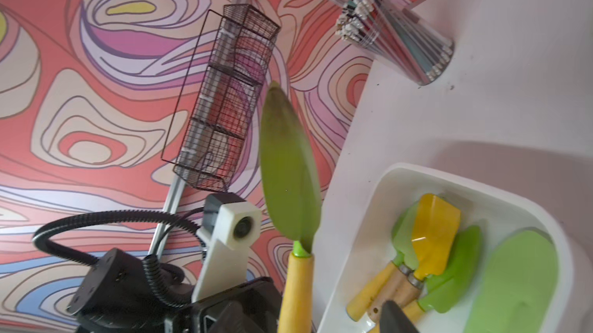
Question: Check: the wooden handle @ (358, 307) lies to the left of the end effector?
Answer: No.

Question: Along the approach direction, how far is the wooden handle @ (358, 307) past the fingertips, in inches? Round it. Leave out the unit.
Answer: 8

